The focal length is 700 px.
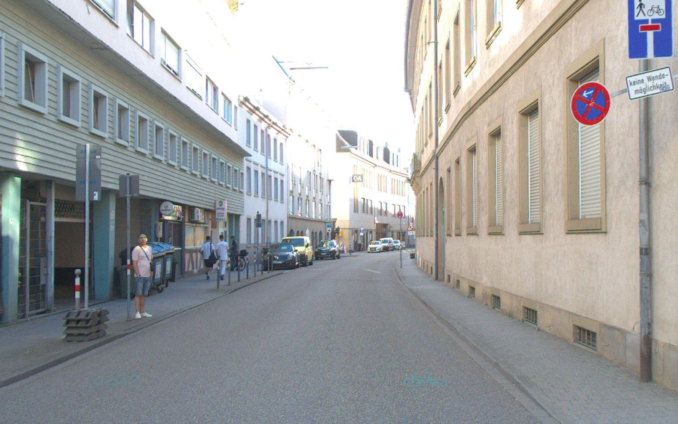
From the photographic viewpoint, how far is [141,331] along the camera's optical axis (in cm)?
1316

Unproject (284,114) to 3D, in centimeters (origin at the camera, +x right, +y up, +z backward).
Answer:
(-449, 764, -5837)

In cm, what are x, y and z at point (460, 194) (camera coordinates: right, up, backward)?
(385, 53, -2213)

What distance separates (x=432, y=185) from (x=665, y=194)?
24.2m

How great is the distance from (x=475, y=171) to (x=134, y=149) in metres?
10.5

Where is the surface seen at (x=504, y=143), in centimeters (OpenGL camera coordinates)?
(352, 139, -1486)

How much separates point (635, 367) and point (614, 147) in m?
2.63

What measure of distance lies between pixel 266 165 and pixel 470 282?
108 ft

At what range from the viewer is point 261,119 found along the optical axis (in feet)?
159

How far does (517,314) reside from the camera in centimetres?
1367

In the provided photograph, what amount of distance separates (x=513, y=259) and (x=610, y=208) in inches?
211

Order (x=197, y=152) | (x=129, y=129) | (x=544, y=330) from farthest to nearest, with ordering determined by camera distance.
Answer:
(x=197, y=152) > (x=129, y=129) > (x=544, y=330)

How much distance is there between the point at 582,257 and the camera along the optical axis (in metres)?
10.1

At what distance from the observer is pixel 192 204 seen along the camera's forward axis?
29.7 meters

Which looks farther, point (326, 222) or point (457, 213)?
point (326, 222)

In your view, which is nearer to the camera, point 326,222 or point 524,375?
point 524,375

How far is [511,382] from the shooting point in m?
8.07

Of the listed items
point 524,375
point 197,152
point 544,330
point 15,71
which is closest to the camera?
point 524,375

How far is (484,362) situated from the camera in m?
9.44

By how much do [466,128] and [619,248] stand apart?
11307 mm

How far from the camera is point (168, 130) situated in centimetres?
2589

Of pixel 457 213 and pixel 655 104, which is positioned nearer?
pixel 655 104

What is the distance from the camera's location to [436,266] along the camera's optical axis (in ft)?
94.4
